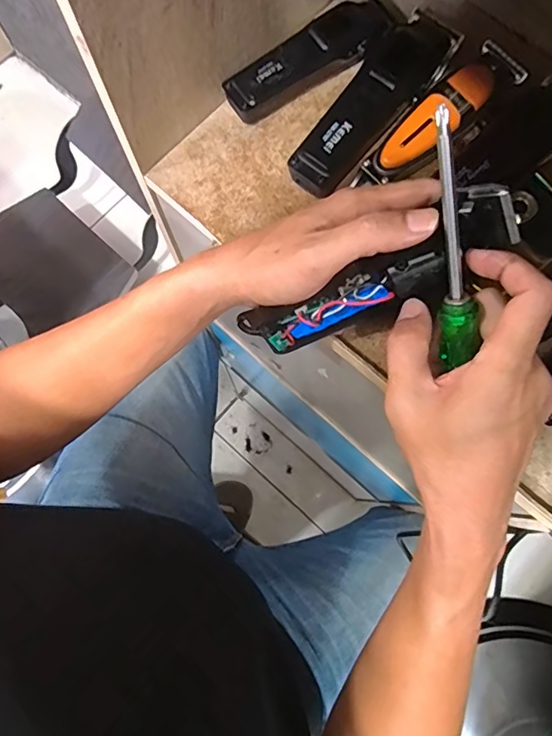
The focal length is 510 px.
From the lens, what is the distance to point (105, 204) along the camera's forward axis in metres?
1.361

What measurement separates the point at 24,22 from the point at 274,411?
1095 mm

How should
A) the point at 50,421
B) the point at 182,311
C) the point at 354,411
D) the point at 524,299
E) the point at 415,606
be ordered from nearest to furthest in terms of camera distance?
the point at 524,299 → the point at 415,606 → the point at 182,311 → the point at 50,421 → the point at 354,411

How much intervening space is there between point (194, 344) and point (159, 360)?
35.9cm

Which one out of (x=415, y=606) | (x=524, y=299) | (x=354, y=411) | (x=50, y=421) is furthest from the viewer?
(x=354, y=411)

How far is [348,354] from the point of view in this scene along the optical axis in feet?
1.164

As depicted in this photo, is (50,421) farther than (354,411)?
No

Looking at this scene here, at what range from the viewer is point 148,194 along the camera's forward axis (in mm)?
415

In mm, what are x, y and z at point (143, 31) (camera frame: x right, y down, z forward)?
(-77, -195, 298)

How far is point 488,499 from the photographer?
281mm

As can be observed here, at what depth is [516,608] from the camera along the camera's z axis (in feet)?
3.603

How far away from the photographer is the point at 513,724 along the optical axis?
967 mm

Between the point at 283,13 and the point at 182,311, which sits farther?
the point at 283,13

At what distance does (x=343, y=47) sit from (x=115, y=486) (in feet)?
1.629

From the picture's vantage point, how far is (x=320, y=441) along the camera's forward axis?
1192 mm

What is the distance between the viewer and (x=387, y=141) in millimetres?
365

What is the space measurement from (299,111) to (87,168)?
115.7 cm

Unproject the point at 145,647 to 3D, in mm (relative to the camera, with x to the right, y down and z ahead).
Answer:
(-76, 162, 298)

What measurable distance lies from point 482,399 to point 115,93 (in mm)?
279

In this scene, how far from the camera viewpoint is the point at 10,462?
37.9 cm

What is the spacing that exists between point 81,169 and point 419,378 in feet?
4.424

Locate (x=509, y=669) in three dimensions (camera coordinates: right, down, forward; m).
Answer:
(0.465, 0.600, 1.022)

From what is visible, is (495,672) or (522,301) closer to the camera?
(522,301)
